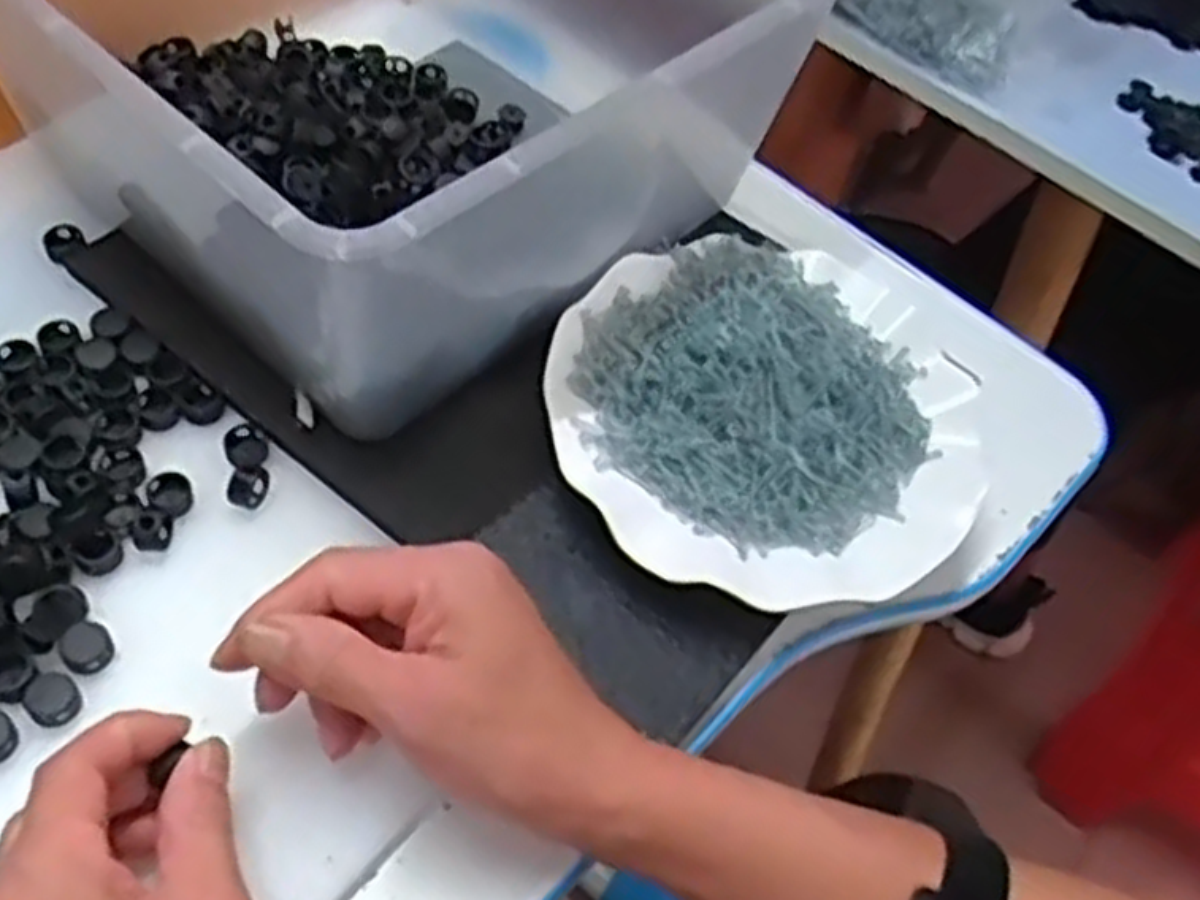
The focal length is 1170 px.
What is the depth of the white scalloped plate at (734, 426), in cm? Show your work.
Edges: (543, 385), (980, 388)
True size ≈ 18.3 cm
Apparent size = sqrt((980 - 543)^2 + (388 - 385)^2) = 437 px
Depth = focal length * true size / apparent size = 1170 * 18.3 / 437 = 49.0 cm
